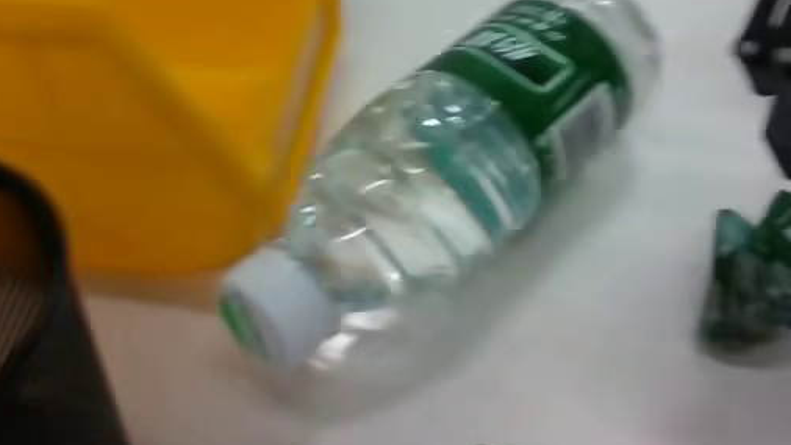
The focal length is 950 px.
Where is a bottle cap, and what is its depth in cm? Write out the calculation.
Position in the image: (275, 308)
Opposite edges: (241, 264), (310, 356)
Apparent span = √((310 − 241)² + (356 − 264)²) = 115 px
Real span ≈ 3.2 cm
Distance = focal length × real span / apparent span = 950 × 3.2 / 115 = 26.4 cm
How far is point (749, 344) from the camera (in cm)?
28.0
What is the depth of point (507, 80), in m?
0.29
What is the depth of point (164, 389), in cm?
28.5
